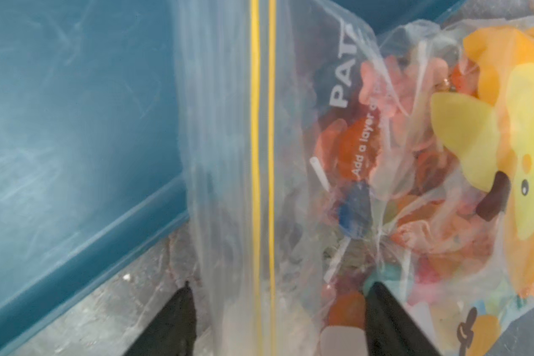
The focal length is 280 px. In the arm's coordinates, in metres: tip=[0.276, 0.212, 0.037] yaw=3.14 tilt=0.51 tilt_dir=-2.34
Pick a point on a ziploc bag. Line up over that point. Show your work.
Ziploc bag: pixel (374, 159)
Spot straight below the gripper: (256, 272)
Gap right in the picture ≈ 0.033 m
Gap up in the picture ≈ 0.047 m
Picture right, in the arm's axes = (cos(yaw), sin(yaw)) = (cos(3.14), sin(3.14)) = (-1.000, 0.002)
Picture up, in the arm's axes = (-sin(yaw), cos(yaw)) = (-0.002, -1.000)
Move = gap right · picture right + gap up · picture up = 0.033 · (-1.000, 0.002) + 0.047 · (-0.002, -1.000) = (-0.033, -0.047) m
New position = tip + move = (0.276, 0.212) + (-0.033, -0.047) = (0.243, 0.165) m
Length of the move = √((-0.033)² + (-0.047)²) = 0.057 m
Already lined up (within 0.02 m)? 0.057 ≥ 0.02, so no
